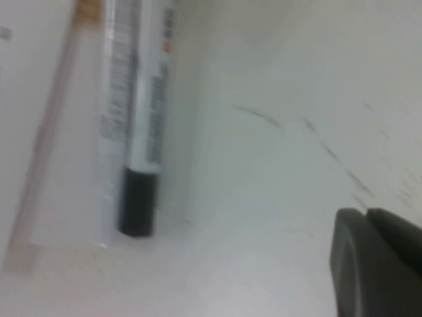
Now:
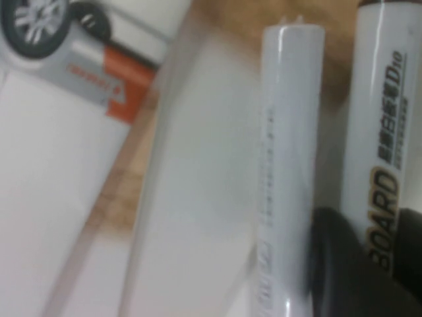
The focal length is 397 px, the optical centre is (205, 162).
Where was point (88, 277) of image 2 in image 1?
[75, 61]
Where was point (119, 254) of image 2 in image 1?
[93, 44]
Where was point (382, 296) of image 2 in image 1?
on the gripper
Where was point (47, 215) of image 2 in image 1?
[44, 16]
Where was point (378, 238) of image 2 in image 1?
on the gripper
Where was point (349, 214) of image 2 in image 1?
moved
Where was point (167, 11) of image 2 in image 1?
out of view
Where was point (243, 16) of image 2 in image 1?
out of view
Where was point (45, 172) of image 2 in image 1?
out of view
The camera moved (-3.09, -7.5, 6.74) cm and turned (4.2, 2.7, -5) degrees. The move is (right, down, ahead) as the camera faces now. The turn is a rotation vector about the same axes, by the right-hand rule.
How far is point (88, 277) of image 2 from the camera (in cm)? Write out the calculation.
Match in image 1: (75, 61)
Lens distortion: small
With the camera's turn undone = (75, 61) rotated by (-4.2, -2.7, 5) degrees = (64, 78)
Disparity in y = 78 - 277 = -199 px
Pixels from centre = 78 - 162 = -84 px
Depth = (focal length × move down - pixels from centre × move ahead) / disparity = (397 × (-7.5) - (-84) × 6.74) / (-199) = (-2977.5 - (-566.16)) / (-199) = -2411.34 / (-199) = 12.1 cm
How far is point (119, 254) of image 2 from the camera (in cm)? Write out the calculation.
Match in image 1: (93, 44)
Lens distortion: small
With the camera's turn undone = (93, 44) rotated by (-4.2, -2.7, 5) degrees = (84, 64)
Disparity in y = 64 - 254 = -190 px
Pixels from centre = 64 - 162 = -98 px
Depth = (focal length × move down - pixels from centre × move ahead) / disparity = (397 × (-7.5) - (-98) × 6.74) / (-190) = (-2977.5 - (-660.52)) / (-190) = -2316.98 / (-190) = 12.2 cm
